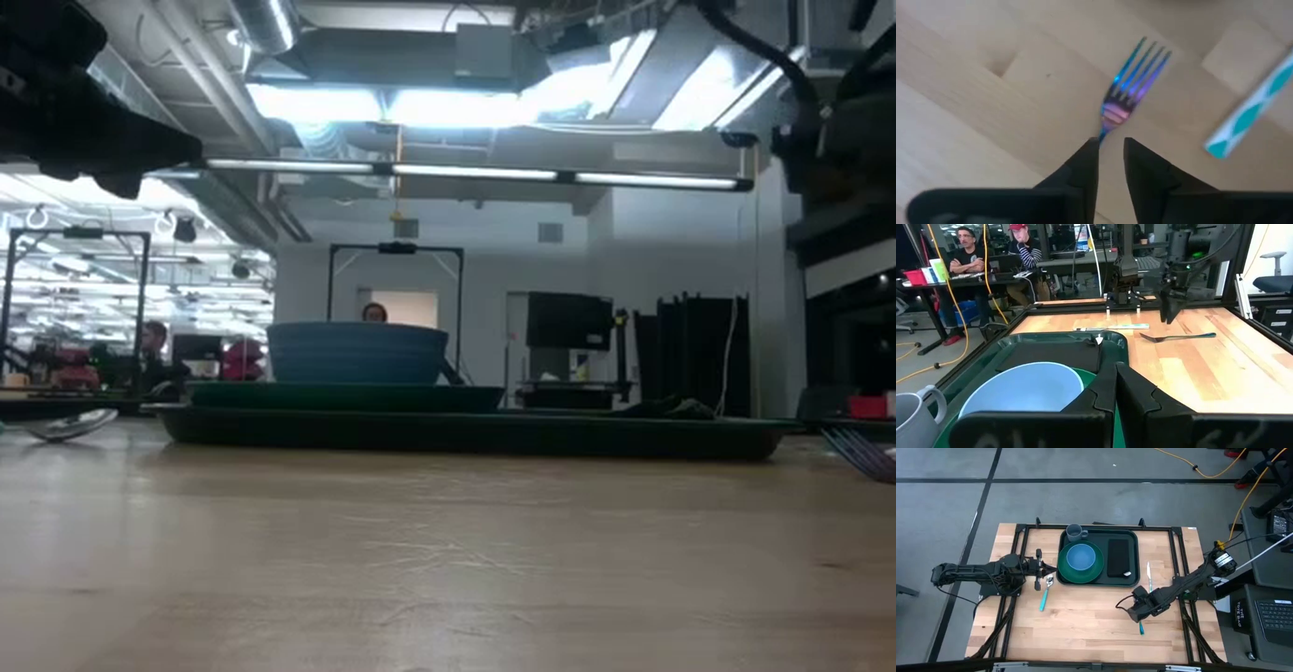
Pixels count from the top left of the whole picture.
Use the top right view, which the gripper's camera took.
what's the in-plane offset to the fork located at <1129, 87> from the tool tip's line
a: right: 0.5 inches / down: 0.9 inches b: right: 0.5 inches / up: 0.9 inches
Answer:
b
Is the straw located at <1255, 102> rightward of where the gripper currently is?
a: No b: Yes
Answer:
b
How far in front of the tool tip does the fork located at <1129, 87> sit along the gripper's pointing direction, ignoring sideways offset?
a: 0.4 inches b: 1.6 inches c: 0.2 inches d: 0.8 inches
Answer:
b
